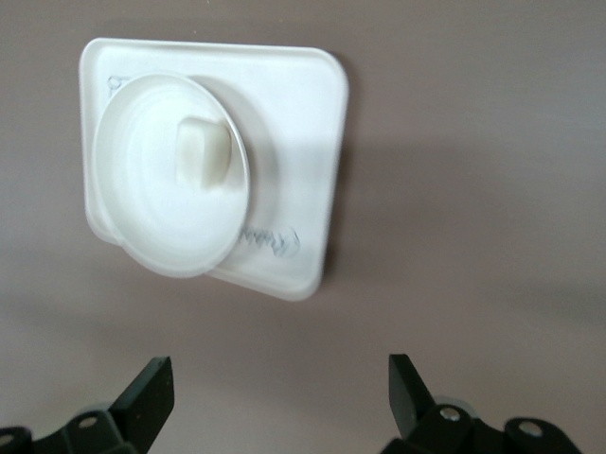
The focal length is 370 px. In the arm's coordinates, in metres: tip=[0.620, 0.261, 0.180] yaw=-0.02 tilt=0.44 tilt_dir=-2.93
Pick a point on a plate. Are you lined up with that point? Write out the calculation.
Plate: at (142, 189)
Spot straight below the gripper: (376, 256)
Gap right in the image ≈ -0.263 m
Gap up in the image ≈ 0.050 m
Image right, in the arm's axes = (cos(yaw), sin(yaw)) = (cos(-0.02), sin(-0.02)) = (1.000, -0.020)
Image up, in the arm's axes = (-sin(yaw), cos(yaw)) = (0.020, 1.000)
Move = gap right × image right + gap up × image up = -0.263 × (1.000, -0.020) + 0.050 × (0.020, 1.000) = (-0.262, 0.055) m
Goal = tip + move = (0.620, 0.261) + (-0.262, 0.055) = (0.358, 0.316) m
Distance to move = √((-0.262)² + 0.055²) = 0.268 m
Lined up (within 0.02 m)? 0.268 ≥ 0.02, so no
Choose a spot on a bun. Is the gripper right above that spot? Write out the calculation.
Bun: at (202, 152)
Spot straight below the gripper: (376, 256)
Gap right in the image ≈ -0.166 m
Gap up in the image ≈ 0.090 m
Image right, in the arm's axes = (cos(yaw), sin(yaw)) = (cos(-0.02), sin(-0.02)) = (1.000, -0.020)
Image up, in the arm's axes = (-sin(yaw), cos(yaw)) = (0.020, 1.000)
Move = gap right × image right + gap up × image up = -0.166 × (1.000, -0.020) + 0.090 × (0.020, 1.000) = (-0.164, 0.093) m
Goal = tip + move = (0.620, 0.261) + (-0.164, 0.093) = (0.456, 0.354) m
Distance to move = √((-0.164)² + 0.093²) = 0.189 m
Lined up (within 0.02 m)? 0.189 ≥ 0.02, so no
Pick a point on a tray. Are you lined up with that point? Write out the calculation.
Tray: at (303, 123)
Spot straight below the gripper: (376, 256)
Gap right in the image ≈ -0.065 m
Gap up in the image ≈ 0.115 m
Image right, in the arm's axes = (cos(yaw), sin(yaw)) = (cos(-0.02), sin(-0.02)) = (1.000, -0.020)
Image up, in the arm's axes = (-sin(yaw), cos(yaw)) = (0.020, 1.000)
Move = gap right × image right + gap up × image up = -0.065 × (1.000, -0.020) + 0.115 × (0.020, 1.000) = (-0.063, 0.116) m
Goal = tip + move = (0.620, 0.261) + (-0.063, 0.116) = (0.557, 0.377) m
Distance to move = √((-0.063)² + 0.116²) = 0.132 m
Lined up (within 0.02 m)? 0.132 ≥ 0.02, so no
